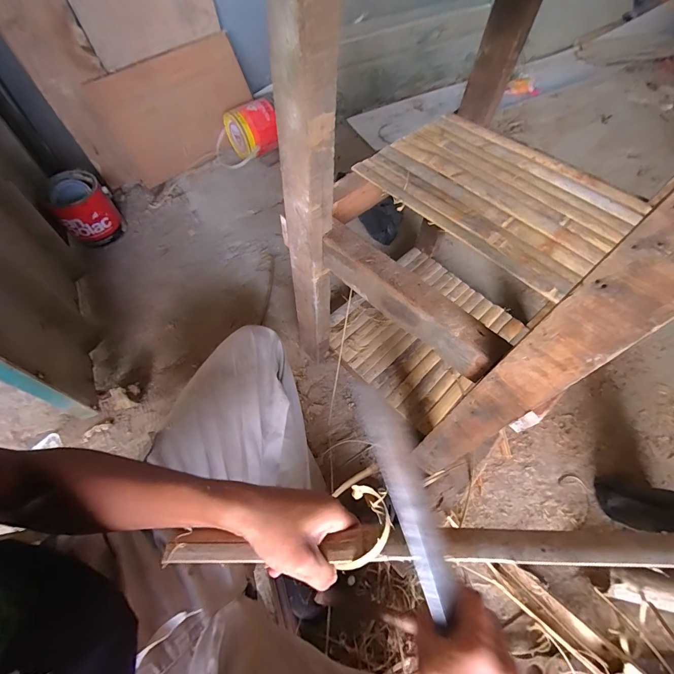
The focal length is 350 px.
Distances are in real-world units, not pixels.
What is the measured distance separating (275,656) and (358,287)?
1.543 feet

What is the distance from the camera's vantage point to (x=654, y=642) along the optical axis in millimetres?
620

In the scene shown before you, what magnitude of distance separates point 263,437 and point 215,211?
0.839 metres

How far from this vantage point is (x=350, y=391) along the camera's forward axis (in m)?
0.822

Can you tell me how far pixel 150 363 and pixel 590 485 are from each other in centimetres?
104.7

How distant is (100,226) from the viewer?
3.320 feet

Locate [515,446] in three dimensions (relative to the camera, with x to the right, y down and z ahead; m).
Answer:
(0.398, 0.243, 0.776)

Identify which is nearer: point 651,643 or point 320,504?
point 320,504

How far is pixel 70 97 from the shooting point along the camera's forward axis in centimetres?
96.9

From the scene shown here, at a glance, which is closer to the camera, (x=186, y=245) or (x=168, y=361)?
(x=168, y=361)

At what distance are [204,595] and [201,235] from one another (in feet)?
3.168

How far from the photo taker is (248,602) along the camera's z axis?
0.438 m

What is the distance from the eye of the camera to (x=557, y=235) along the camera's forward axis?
1.644 ft

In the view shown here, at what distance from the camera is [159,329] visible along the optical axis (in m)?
0.928

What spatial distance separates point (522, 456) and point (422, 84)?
141.3 centimetres

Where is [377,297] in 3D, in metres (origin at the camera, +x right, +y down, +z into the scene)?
(0.058, -0.056, 0.495)

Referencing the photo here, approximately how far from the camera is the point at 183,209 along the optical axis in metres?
1.138

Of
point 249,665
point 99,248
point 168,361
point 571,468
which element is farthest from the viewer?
point 99,248

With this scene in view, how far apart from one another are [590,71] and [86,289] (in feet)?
7.099

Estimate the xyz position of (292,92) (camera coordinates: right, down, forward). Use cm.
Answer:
(-4.4, -24.0, 34.2)

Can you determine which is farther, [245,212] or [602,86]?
[602,86]

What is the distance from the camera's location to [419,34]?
135.9 centimetres

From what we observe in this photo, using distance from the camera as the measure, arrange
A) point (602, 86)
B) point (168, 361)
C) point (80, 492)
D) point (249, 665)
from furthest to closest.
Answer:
point (602, 86) → point (168, 361) → point (249, 665) → point (80, 492)
